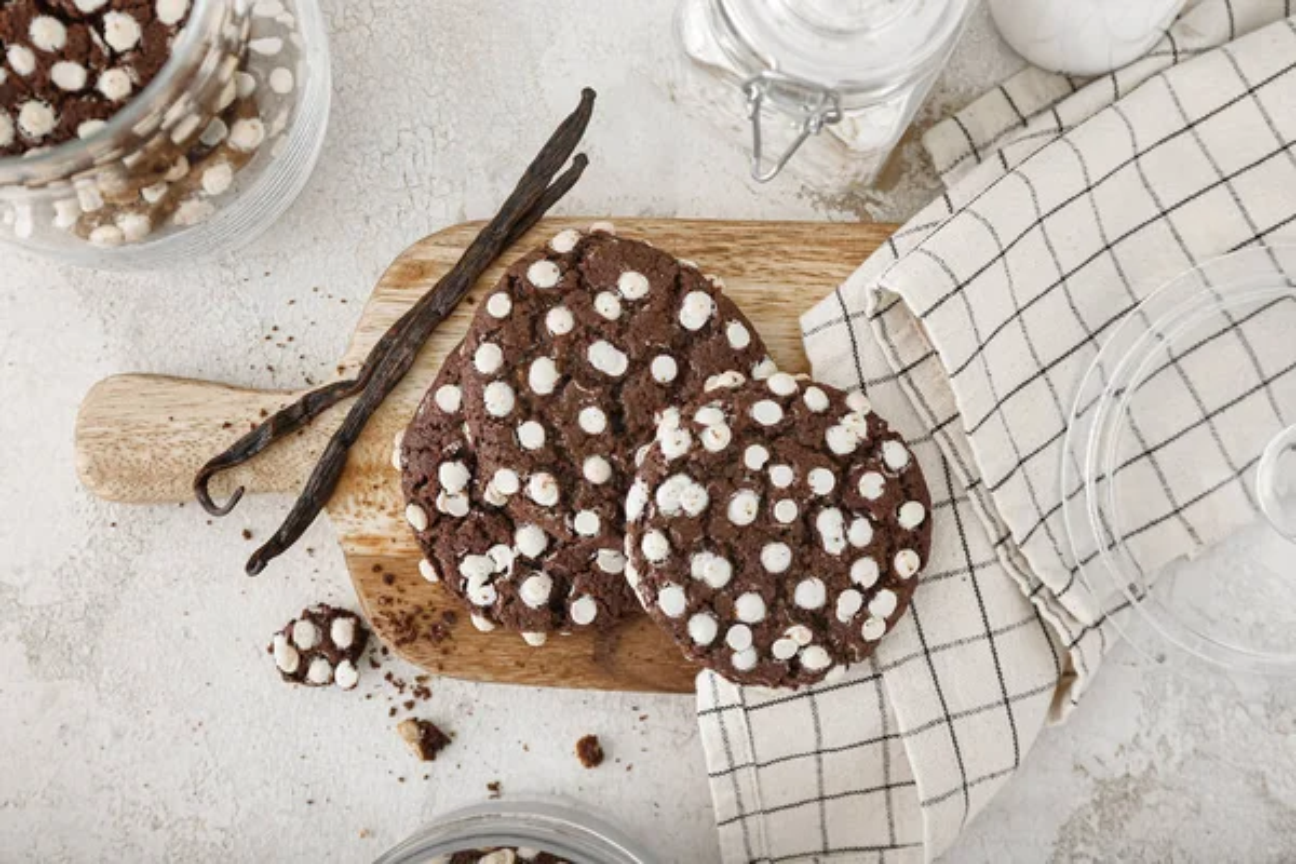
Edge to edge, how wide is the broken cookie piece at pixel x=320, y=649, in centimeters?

around 2.8 centimeters

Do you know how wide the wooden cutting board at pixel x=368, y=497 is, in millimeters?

around 123 millimeters

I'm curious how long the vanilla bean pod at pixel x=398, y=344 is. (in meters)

around 0.164 meters

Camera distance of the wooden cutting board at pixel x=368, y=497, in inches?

around 21.5 inches

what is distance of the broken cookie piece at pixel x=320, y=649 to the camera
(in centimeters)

around 55.5 centimeters

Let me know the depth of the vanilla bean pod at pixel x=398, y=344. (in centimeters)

around 54.0 centimeters

